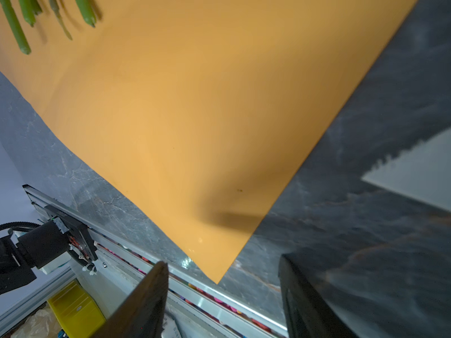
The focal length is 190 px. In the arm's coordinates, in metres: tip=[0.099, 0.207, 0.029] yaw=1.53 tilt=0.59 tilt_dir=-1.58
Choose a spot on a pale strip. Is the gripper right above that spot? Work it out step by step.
Pale strip: pixel (433, 169)
Where the gripper would land: (239, 244)
Offset right in the picture ≈ 0.056 m
Offset up in the picture ≈ 0.063 m
Picture right, in the arm's axes = (cos(yaw), sin(yaw)) = (cos(1.53), sin(1.53)) = (0.041, 0.999)
Picture up, in the arm's axes = (-sin(yaw), cos(yaw)) = (-0.999, 0.041)
Move = offset right · picture right + offset up · picture up = 0.056 · (0.041, 0.999) + 0.063 · (-0.999, 0.041) = (-0.061, 0.059) m
New position = tip + move = (0.099, 0.207) + (-0.061, 0.059) = (0.038, 0.266) m
Length of the move = √((-0.061)² + 0.059²) = 0.085 m
Lined up (within 0.02 m)? 0.085 ≥ 0.02, so no
